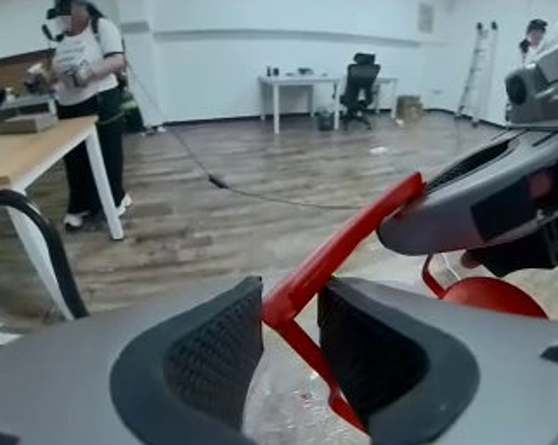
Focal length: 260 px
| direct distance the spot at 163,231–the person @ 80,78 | 1.05 m |
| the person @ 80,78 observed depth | 1.11 m |
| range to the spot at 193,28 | 3.08 m |
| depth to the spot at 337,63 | 3.93 m |
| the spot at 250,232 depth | 1.67 m |
